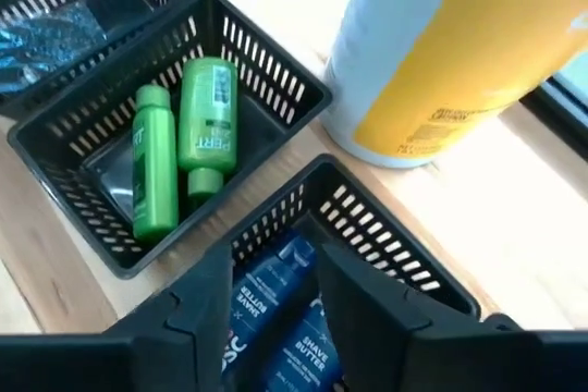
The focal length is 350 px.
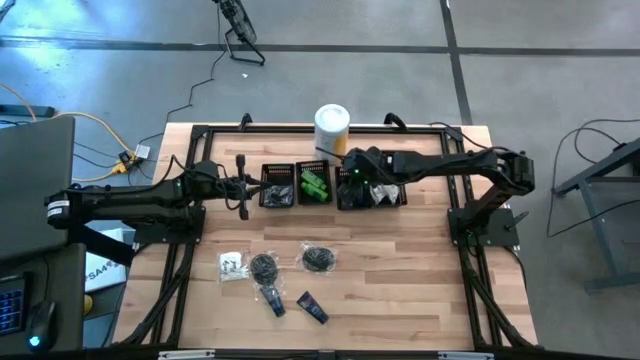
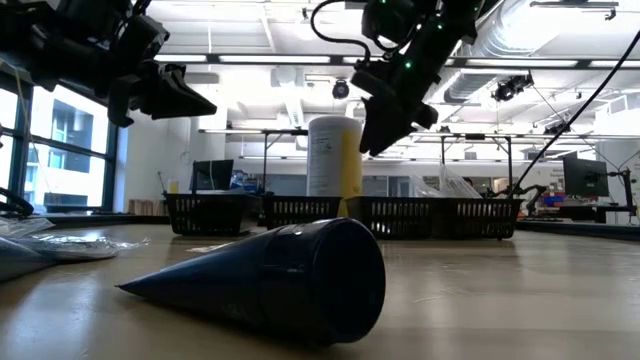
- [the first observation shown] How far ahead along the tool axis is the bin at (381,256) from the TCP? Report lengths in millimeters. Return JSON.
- {"value_mm": 82}
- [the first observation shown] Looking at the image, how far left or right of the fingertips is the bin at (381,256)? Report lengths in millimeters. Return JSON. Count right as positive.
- {"right_mm": 67}
